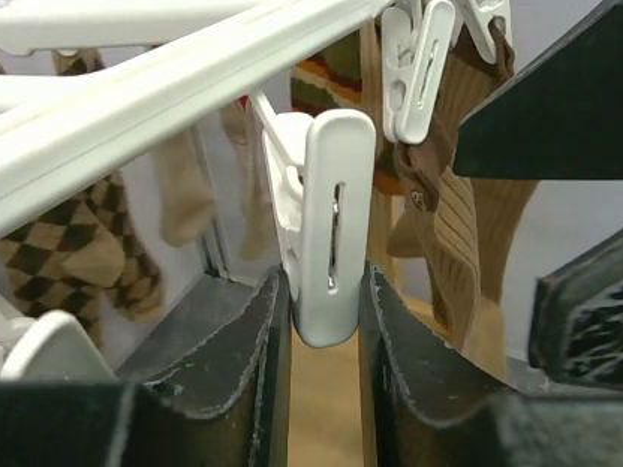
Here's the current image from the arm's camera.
measured distance the white clip near 334,204 to the spot at pixel 515,279: 22 inches
the spot at pixel 533,229 or the white clip near 334,204 nearer camera: The white clip near 334,204
depth reading for the spot at pixel 228,306: 31 inches
real distance the spot at pixel 228,306 to the spot at pixel 533,229: 16 inches
lens-to-spot at pixel 307,220 distance: 5 inches
camera distance difference the spot at pixel 205,303 vs the spot at pixel 580,39: 26 inches
the spot at pixel 205,303 → the spot at pixel 307,220 length: 27 inches
